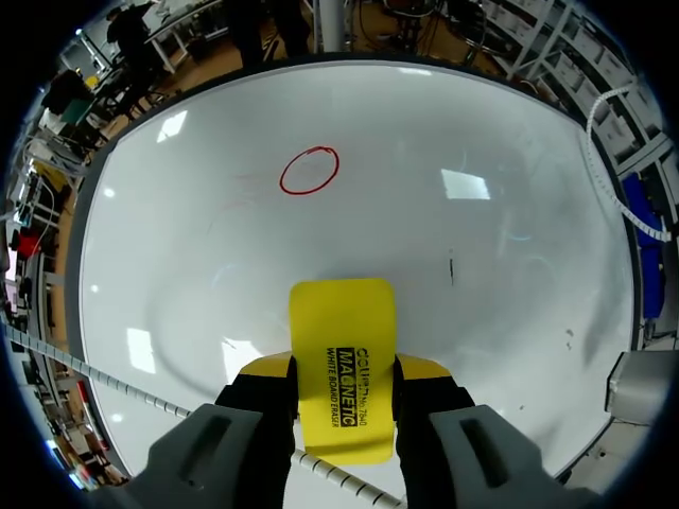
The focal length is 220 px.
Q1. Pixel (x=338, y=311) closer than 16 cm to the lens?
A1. yes

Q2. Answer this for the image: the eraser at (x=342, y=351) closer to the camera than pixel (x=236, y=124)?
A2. yes

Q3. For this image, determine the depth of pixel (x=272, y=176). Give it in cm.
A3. About 15.2 cm.

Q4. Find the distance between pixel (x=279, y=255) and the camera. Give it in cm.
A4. Approximately 14.0 cm.

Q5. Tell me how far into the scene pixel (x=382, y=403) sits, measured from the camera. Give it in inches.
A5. It's roughly 3.3 in from the lens.

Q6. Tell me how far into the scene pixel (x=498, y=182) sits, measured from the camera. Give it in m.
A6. About 0.149 m.

